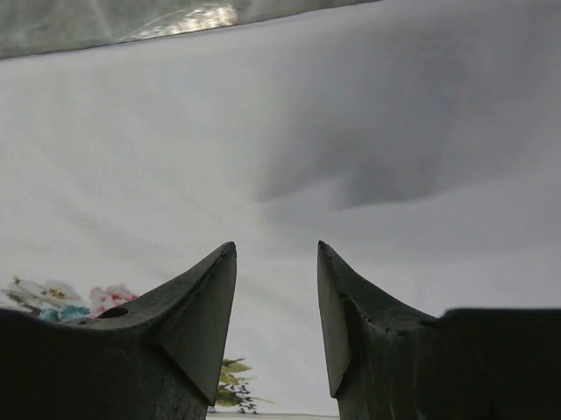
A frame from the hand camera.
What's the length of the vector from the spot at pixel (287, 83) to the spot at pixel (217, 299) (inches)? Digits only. 3.5
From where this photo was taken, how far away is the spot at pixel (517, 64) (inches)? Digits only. 5.1
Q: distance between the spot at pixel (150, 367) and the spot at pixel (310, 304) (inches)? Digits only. 6.2
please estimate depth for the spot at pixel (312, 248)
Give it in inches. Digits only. 7.3
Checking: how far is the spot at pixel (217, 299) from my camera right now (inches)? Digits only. 4.4
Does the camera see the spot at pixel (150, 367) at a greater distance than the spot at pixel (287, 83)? no
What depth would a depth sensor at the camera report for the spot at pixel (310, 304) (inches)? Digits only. 8.2
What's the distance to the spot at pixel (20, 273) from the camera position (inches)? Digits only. 8.6
